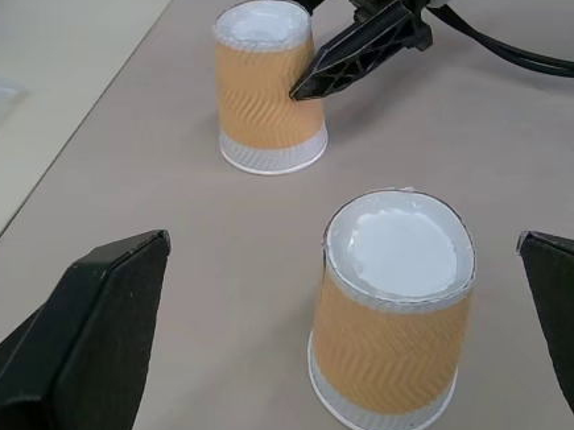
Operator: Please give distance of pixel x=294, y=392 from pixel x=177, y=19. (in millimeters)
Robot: 353
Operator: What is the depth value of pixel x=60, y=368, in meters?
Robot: 0.061
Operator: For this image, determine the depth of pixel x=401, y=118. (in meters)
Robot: 0.341
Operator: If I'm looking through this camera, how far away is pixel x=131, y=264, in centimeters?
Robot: 8.2
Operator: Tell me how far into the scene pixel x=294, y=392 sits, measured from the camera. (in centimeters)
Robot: 23.0
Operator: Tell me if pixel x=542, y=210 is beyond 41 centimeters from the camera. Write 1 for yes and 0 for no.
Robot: 0
